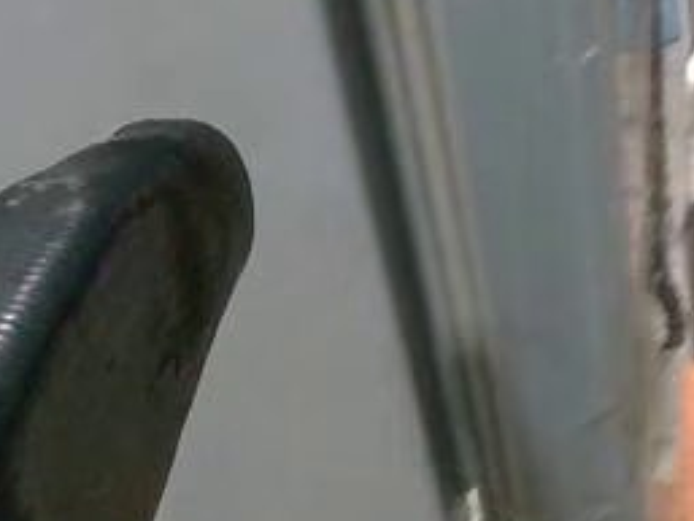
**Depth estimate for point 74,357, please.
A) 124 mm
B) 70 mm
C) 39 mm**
B

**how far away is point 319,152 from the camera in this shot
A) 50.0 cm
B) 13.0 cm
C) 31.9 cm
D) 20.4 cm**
D

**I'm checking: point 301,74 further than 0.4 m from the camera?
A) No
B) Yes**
A

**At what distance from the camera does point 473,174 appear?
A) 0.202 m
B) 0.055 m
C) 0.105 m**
A

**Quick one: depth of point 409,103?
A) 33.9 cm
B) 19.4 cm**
B

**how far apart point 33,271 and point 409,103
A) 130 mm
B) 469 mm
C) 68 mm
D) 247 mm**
A

